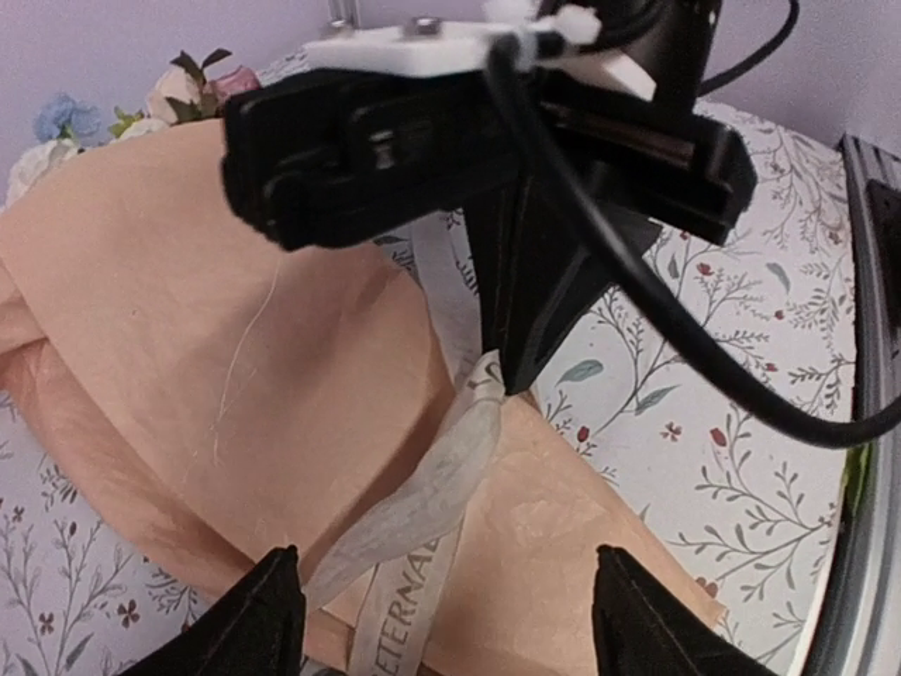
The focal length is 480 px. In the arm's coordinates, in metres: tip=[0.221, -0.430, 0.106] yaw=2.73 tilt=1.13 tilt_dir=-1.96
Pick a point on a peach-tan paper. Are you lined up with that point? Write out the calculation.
Peach-tan paper: at (230, 390)
Going straight down, the gripper lands at: (459, 603)
Gap right in the picture ≈ -0.089 m
Gap up in the picture ≈ 0.075 m
Picture right, in the arm's axes = (cos(yaw), sin(yaw)) = (cos(2.73), sin(2.73)) = (-0.916, 0.400)
Picture up, in the arm's axes = (-sin(yaw), cos(yaw)) = (-0.400, -0.916)
Move = gap right × picture right + gap up × picture up = -0.089 × (-0.916, 0.400) + 0.075 × (-0.400, -0.916) = (0.052, -0.104) m
Target = tip + move = (0.221, -0.430) + (0.052, -0.104) = (0.273, -0.534) m
Length of the move = √(0.052² + (-0.104)²) = 0.116 m
Lined up (within 0.02 m)? 0.116 ≥ 0.02, so no
